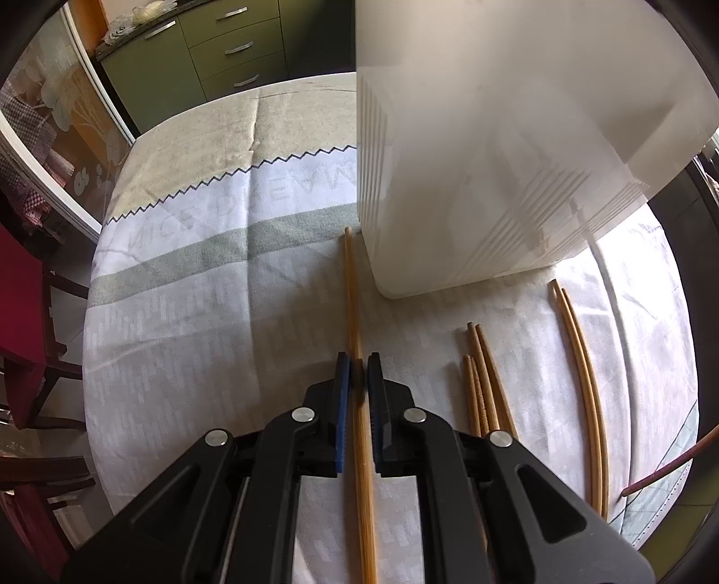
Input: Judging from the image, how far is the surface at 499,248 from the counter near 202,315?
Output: Straight line: 14.8 centimeters.
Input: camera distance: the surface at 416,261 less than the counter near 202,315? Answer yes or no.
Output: Yes
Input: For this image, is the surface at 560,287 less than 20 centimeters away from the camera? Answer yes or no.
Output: Yes
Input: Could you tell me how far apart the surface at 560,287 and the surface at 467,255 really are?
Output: ~10.0 centimeters
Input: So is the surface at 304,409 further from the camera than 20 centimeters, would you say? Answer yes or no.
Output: No
